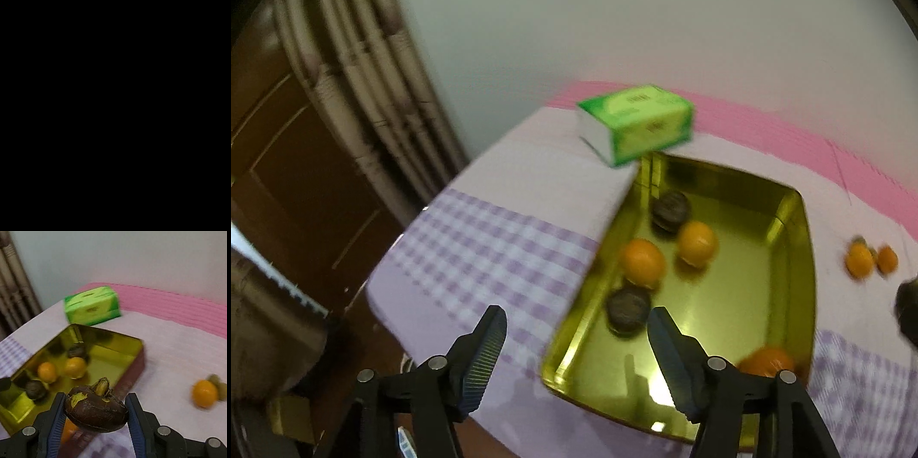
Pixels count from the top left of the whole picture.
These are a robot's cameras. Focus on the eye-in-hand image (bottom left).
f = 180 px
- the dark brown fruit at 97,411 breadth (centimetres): 3
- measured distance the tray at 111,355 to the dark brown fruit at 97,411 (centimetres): 24
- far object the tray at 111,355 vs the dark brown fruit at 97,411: tray
